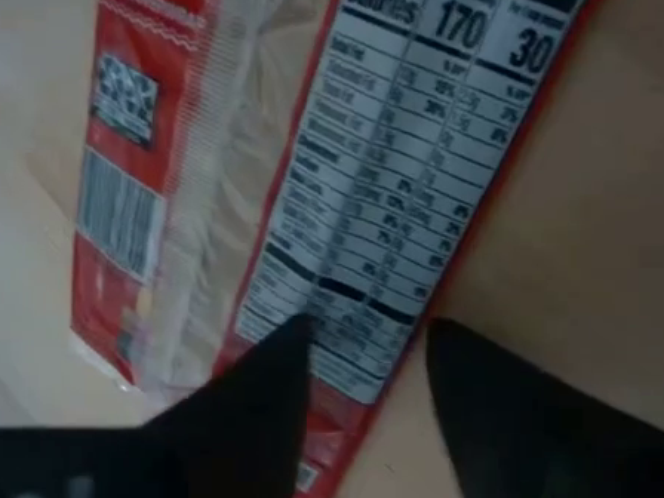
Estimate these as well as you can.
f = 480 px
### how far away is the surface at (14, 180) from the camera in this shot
12.9 centimetres

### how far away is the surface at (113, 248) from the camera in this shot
11.6 centimetres

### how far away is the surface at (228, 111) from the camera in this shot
9.4 centimetres

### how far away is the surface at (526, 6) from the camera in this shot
6.7 centimetres

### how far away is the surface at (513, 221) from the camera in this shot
7.6 centimetres

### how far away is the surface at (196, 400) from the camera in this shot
6.6 centimetres

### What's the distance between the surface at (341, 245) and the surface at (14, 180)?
9.7 centimetres

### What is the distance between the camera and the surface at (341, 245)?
9.0 centimetres

